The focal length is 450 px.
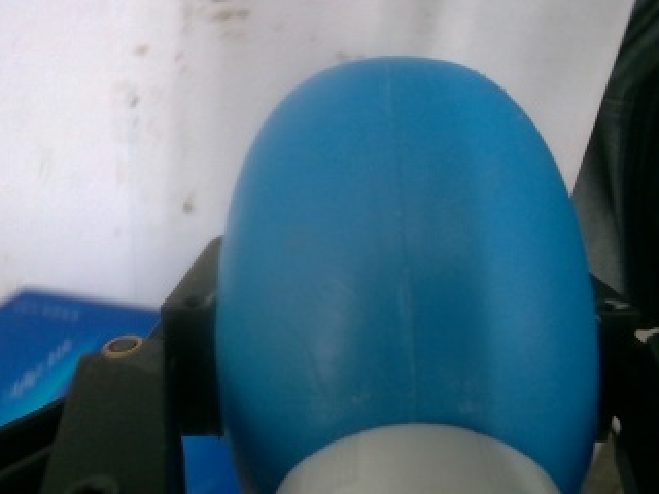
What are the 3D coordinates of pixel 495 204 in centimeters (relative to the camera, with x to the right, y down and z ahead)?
(2.6, -0.7, 6.9)

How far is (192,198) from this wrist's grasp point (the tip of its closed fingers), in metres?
0.23

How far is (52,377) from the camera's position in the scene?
0.866ft

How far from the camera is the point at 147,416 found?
5.9cm

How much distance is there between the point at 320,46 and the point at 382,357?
0.25 metres

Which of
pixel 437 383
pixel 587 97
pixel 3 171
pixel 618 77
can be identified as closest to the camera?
pixel 437 383

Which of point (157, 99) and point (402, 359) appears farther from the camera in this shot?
point (157, 99)

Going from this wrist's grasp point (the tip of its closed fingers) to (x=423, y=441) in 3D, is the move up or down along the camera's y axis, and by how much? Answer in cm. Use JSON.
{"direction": "down", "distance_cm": 1.7}

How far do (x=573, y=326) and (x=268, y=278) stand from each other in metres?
0.05

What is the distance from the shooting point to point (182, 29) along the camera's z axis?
272 mm

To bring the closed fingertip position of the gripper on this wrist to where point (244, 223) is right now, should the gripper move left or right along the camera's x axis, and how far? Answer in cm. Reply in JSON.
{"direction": "left", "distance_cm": 2.5}

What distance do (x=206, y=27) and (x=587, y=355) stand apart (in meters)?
0.28

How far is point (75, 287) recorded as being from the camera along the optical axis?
0.34 metres

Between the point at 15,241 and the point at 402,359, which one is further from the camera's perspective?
the point at 15,241

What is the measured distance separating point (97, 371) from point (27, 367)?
254mm

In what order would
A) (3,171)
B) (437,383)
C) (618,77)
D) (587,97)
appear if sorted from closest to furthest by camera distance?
(437,383) → (587,97) → (3,171) → (618,77)

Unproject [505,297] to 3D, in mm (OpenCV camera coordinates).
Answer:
(26, 7, 64)

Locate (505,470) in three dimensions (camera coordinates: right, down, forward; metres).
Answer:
(0.022, 0.027, 0.054)

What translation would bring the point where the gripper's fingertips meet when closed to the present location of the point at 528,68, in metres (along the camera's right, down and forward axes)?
(0.110, -0.116, 0.156)

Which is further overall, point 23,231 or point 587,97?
point 23,231

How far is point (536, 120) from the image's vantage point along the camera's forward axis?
0.923 feet

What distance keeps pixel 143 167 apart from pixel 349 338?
281 millimetres

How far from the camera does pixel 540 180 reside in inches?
2.89

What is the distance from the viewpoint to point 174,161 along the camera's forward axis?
0.30m

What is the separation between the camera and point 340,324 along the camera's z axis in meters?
0.07

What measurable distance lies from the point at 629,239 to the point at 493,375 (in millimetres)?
407

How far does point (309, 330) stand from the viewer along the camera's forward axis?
0.07m
